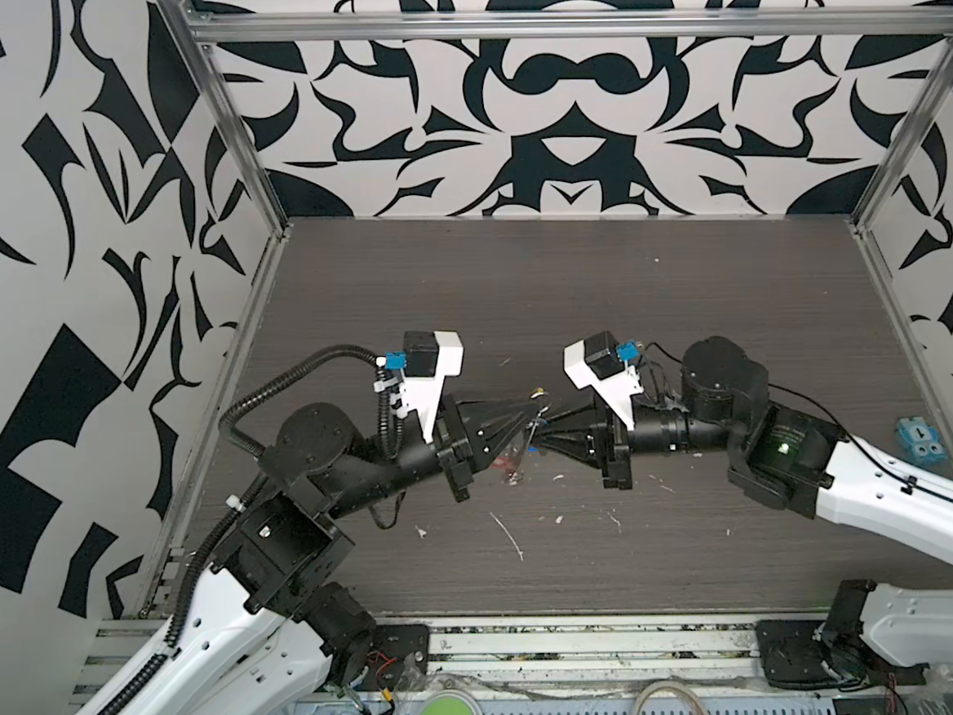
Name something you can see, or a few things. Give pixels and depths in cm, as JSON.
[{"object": "aluminium frame crossbar", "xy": [193, 22], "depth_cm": 92.7}, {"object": "aluminium front rail", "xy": [684, 655], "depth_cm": 76.6}]
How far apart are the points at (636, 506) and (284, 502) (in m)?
0.518
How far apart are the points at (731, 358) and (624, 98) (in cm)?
65.9
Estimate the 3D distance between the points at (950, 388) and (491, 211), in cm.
88.1
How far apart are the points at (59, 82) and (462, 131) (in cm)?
58.5
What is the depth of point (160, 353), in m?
0.915
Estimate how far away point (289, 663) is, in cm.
60.3
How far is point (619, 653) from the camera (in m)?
0.768
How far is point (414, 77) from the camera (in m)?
1.037
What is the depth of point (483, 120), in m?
1.112
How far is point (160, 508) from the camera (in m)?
0.904
